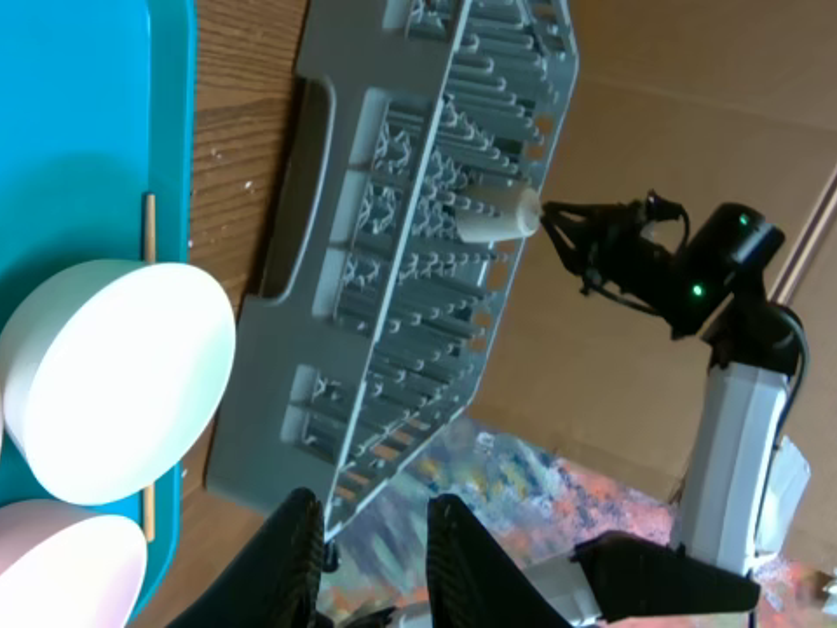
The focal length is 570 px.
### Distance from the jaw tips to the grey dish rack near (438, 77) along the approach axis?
28.4 centimeters

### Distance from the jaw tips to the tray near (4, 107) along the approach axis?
15.8 centimeters

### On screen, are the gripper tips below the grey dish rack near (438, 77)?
yes

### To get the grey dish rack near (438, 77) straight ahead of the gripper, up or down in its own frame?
up

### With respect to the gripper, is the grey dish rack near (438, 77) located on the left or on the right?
right

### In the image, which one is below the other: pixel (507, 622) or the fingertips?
pixel (507, 622)

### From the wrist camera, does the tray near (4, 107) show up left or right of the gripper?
left

